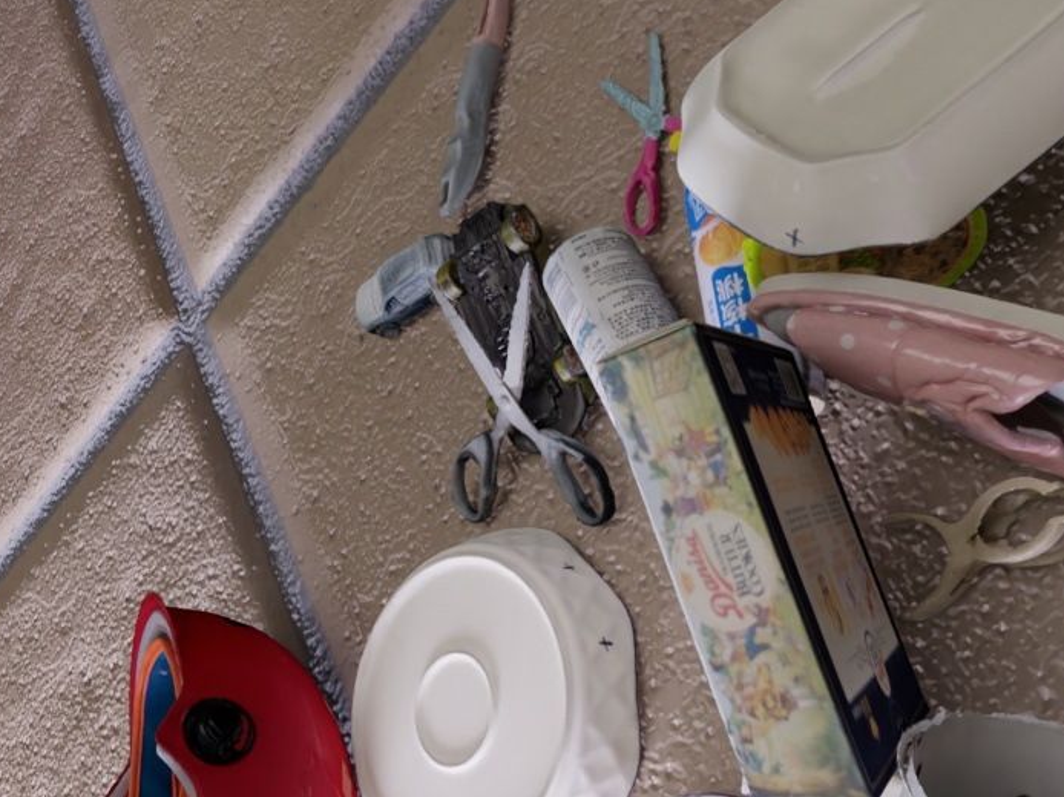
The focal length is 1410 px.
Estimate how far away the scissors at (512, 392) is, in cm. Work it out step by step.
Edge pixels: (523, 260), (609, 520)
True size across the view ≈ 15.5 cm
Apparent size = √((609 − 523)² + (520 − 260)²) = 274 px
Depth = focal length × true size ÷ apparent size = 1410 × 15.5 ÷ 274 = 79.8 cm
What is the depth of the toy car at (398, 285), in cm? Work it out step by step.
Edge pixels: (358, 323), (453, 245)
True size across the view ≈ 8.0 cm
Apparent size = √((453 − 358)² + (323 − 245)²) = 123 px
Depth = focal length × true size ÷ apparent size = 1410 × 8.0 ÷ 123 = 91.7 cm
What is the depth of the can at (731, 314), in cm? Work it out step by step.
Edge pixels: (696, 198), (818, 416)
True size across the view ≈ 12.8 cm
Apparent size = √((818 − 696)² + (416 − 198)²) = 250 px
Depth = focal length × true size ÷ apparent size = 1410 × 12.8 ÷ 250 = 72.2 cm
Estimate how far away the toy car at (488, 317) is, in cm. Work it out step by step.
Edge pixels: (492, 202), (563, 434)
True size across the view ≈ 14.3 cm
Apparent size = √((563 − 492)² + (434 − 202)²) = 243 px
Depth = focal length × true size ÷ apparent size = 1410 × 14.3 ÷ 243 = 83.0 cm
